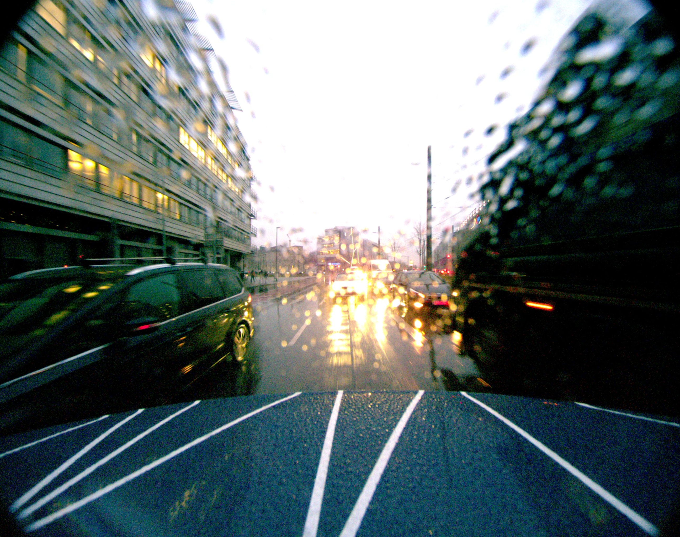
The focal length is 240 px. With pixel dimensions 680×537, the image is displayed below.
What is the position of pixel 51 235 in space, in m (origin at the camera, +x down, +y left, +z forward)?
(-1.70, 13.78, 11.36)

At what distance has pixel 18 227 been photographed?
33.1ft

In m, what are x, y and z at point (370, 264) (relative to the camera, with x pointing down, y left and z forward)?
(-0.69, -2.87, 23.52)

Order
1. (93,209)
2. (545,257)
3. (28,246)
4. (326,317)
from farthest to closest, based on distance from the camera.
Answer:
(93,209)
(28,246)
(326,317)
(545,257)

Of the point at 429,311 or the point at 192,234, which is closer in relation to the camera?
the point at 429,311

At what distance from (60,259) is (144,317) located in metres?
15.8

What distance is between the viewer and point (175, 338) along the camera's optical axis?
8.59 ft

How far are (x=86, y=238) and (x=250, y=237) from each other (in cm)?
3223

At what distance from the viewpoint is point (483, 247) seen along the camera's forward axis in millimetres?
2879

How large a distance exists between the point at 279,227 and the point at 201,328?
37230 millimetres

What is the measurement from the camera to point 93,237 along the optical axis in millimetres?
13406

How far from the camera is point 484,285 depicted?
113 inches

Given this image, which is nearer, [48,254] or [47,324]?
[47,324]

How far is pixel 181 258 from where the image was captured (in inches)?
887

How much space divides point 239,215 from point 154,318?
35550 mm

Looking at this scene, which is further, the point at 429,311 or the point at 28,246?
the point at 28,246

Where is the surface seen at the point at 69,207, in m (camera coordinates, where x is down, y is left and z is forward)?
(-2.97, 12.65, 11.12)

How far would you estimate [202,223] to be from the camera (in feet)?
78.3

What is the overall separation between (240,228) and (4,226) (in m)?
26.0

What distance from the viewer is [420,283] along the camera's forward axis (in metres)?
10.1

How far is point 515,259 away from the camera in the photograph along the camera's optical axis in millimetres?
2625

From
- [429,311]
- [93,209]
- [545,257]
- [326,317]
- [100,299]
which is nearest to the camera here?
[100,299]

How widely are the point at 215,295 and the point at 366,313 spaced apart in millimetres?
6066
